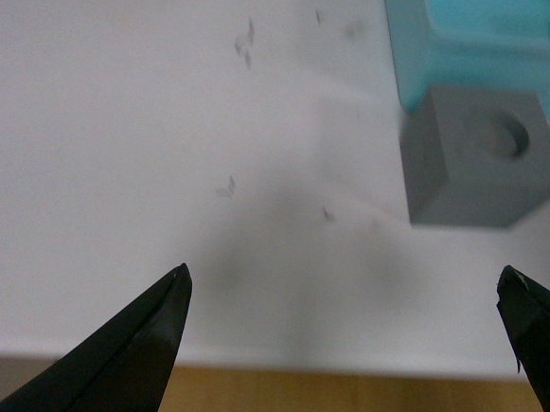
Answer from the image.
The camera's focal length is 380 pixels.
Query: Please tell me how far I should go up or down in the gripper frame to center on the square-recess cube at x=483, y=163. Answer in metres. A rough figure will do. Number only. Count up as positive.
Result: -0.05
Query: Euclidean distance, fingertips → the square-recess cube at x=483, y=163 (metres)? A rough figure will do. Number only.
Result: 0.21
